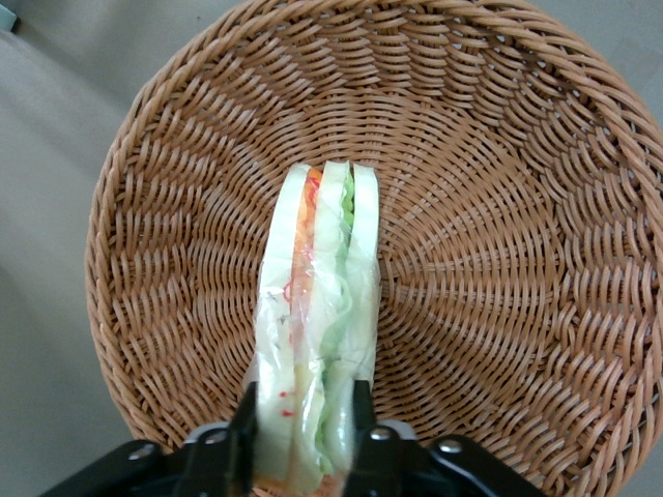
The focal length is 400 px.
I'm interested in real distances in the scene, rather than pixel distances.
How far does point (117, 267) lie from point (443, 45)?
0.683 feet

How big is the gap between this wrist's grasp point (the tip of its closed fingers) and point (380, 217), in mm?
106

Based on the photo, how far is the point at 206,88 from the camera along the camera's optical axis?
21.0cm

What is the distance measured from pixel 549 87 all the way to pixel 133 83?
250 millimetres

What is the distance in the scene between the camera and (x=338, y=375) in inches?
5.91

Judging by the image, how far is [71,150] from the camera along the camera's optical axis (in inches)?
10.96

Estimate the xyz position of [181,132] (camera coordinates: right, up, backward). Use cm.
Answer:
(-8.4, 6.8, -22.1)

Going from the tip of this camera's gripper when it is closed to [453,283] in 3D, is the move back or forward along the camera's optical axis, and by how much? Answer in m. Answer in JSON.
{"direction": "forward", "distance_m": 0.064}

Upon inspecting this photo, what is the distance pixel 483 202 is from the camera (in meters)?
0.22

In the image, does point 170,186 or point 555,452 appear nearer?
point 555,452

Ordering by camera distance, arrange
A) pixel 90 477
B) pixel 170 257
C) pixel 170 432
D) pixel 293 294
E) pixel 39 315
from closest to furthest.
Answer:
1. pixel 90 477
2. pixel 293 294
3. pixel 170 432
4. pixel 170 257
5. pixel 39 315

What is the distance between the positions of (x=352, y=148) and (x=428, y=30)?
0.07 meters

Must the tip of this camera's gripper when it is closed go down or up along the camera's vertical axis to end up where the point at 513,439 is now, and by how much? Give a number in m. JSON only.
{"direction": "down", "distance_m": 0.046}

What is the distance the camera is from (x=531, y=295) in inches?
8.57

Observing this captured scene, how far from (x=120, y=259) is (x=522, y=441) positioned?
24.0cm

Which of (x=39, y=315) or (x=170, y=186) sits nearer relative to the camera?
(x=170, y=186)

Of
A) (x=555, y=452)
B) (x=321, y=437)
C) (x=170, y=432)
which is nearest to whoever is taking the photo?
(x=321, y=437)

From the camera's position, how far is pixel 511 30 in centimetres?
16.8

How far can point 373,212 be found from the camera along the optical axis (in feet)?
0.63

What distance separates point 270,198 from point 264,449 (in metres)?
0.14

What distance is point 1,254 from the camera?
0.29 meters

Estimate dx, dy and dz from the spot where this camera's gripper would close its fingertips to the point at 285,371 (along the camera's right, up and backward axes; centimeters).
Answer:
(-0.6, 1.0, 1.7)

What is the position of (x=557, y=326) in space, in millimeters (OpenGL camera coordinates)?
(120, -39, -215)

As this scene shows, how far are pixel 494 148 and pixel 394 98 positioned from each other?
6.1 cm

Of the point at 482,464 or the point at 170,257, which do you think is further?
the point at 170,257

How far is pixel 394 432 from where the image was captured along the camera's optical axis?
114 mm

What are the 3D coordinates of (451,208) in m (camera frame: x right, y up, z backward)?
(0.065, 0.026, -0.224)
